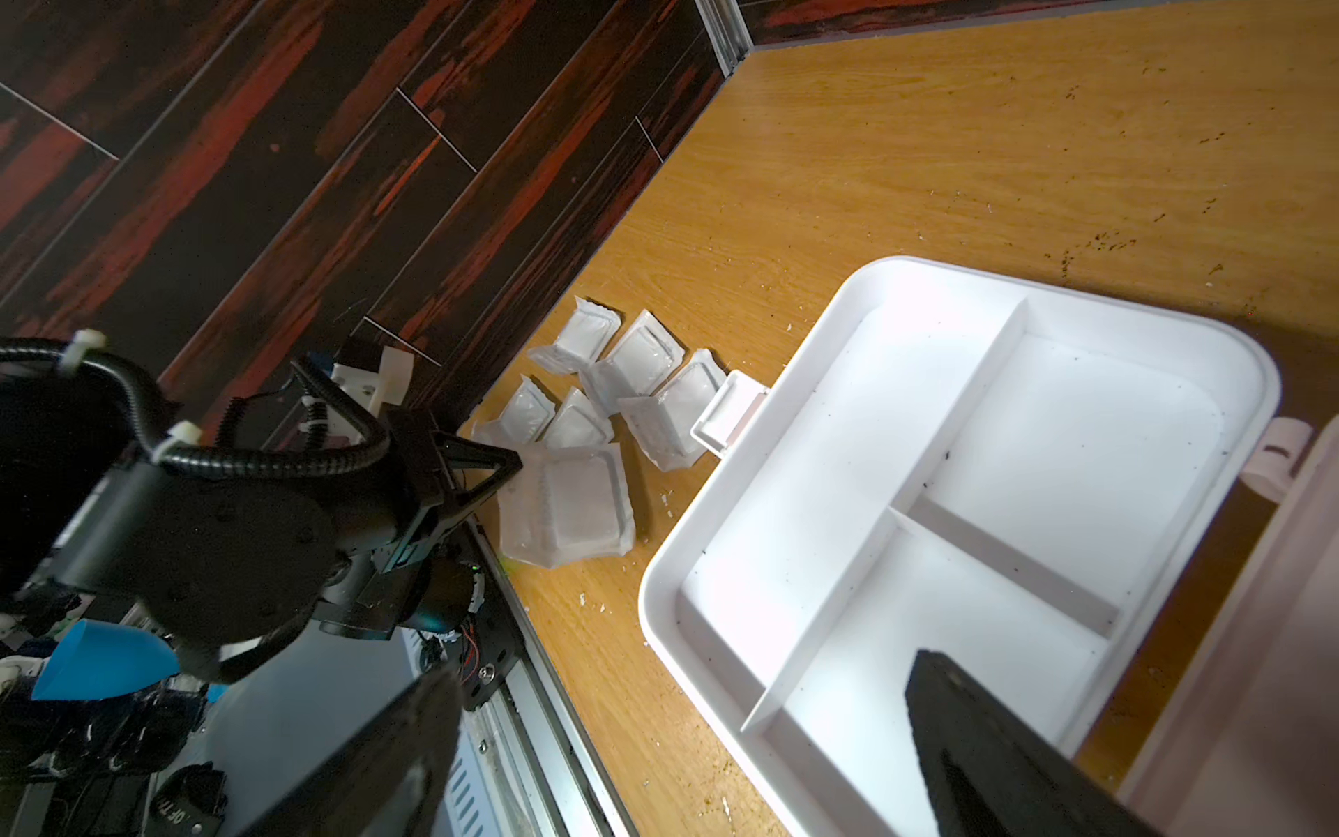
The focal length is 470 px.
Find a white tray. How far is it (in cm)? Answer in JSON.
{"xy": [964, 492], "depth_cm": 19.5}
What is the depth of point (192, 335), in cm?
52.1
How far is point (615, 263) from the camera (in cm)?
63.6
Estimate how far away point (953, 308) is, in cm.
22.3
